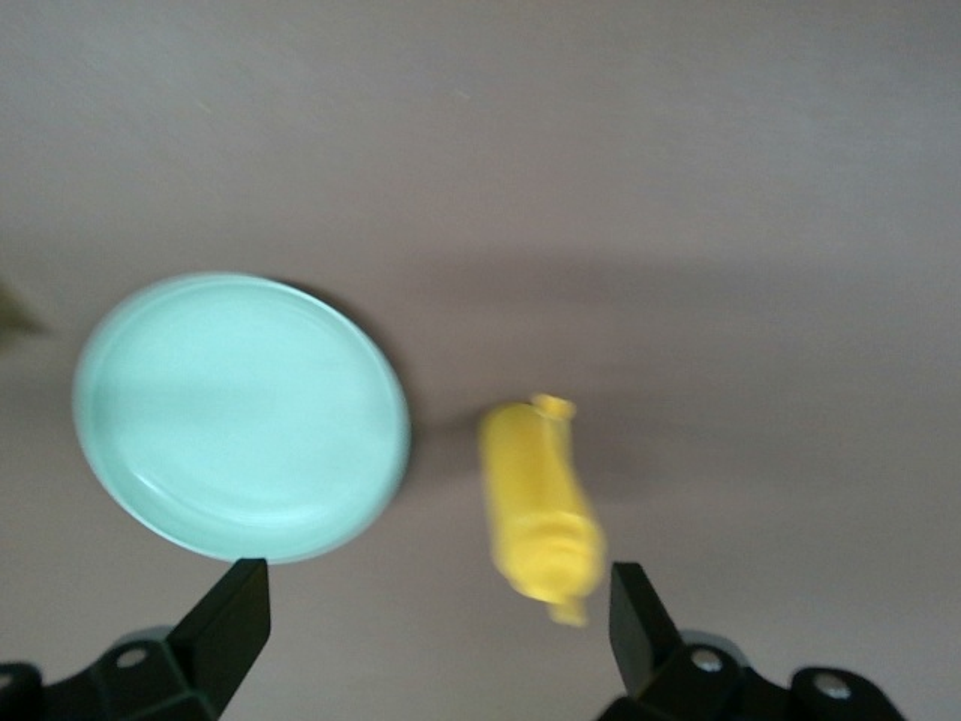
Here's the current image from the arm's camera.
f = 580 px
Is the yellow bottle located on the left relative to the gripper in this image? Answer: No
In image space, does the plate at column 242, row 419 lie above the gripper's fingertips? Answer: Yes
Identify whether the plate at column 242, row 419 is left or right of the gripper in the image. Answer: Left
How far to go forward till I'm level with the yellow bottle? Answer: 4.2 in
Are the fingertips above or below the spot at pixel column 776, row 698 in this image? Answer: Above
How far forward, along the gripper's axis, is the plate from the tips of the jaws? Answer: 8.9 in
